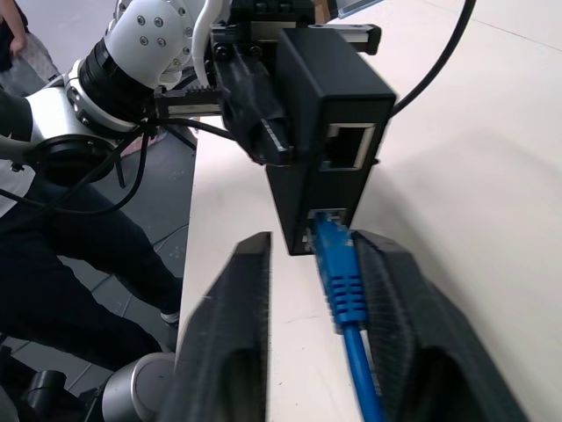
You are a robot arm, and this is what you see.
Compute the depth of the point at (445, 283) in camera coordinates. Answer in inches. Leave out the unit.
7.8
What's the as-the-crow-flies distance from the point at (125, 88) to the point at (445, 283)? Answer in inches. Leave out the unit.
9.7
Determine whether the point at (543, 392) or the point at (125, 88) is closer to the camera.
point at (543, 392)
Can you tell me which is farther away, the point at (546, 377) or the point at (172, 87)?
point at (172, 87)
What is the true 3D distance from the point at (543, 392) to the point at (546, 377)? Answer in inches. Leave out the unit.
0.3
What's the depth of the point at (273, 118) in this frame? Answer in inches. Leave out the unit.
4.2
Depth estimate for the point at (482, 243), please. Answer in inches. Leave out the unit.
8.1
